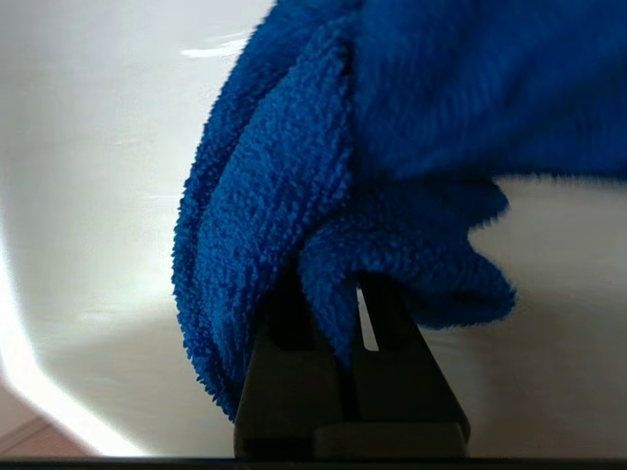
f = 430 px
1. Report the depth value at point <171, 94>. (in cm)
The distance from the camera to point <171, 94> is 17.5 cm.
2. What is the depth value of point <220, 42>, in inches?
Point <220, 42> lies at roughly 6.5 in from the camera.
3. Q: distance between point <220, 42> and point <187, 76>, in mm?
As the crow flies, point <220, 42> to point <187, 76> is 20 mm.
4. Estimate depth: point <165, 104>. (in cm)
Looking through the camera, point <165, 104> is about 17.8 cm away.
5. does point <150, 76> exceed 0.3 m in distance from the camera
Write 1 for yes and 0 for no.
0
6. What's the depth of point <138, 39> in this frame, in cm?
The depth of point <138, 39> is 16.8 cm.
